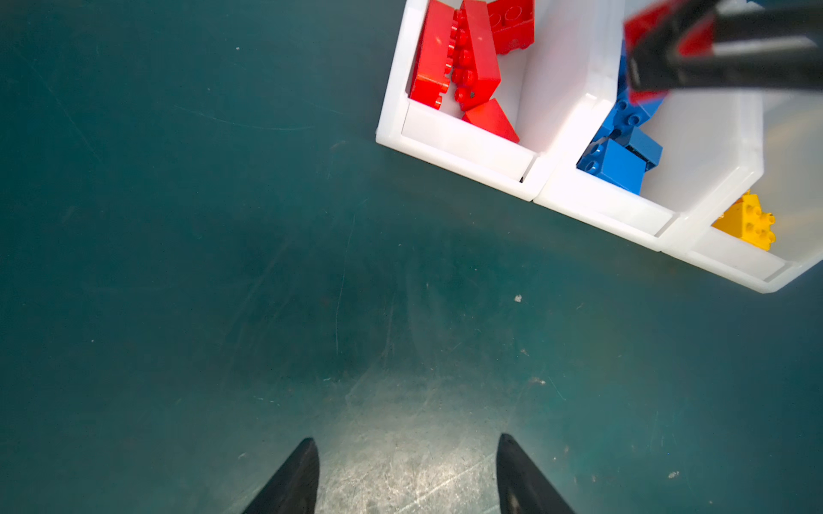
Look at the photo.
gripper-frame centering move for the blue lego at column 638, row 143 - Right by 182 mm / up by 67 mm.
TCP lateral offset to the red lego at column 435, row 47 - Right by 19 mm.
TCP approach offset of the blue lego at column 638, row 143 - 181 mm.
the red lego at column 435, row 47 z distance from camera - 196 mm.
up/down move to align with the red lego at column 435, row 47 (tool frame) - Up by 125 mm.
